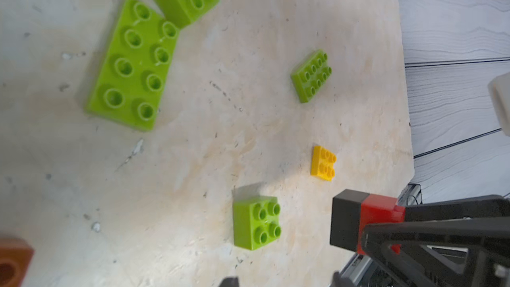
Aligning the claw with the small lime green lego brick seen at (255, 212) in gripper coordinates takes 1.7 cm left and 4.6 cm down.
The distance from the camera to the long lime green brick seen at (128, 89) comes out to 13.9 cm.
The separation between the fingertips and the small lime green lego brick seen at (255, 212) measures 9.9 cm.
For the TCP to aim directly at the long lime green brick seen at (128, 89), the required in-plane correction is 7.9 cm left and 4.5 cm up.
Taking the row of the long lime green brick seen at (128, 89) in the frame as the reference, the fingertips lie below it.
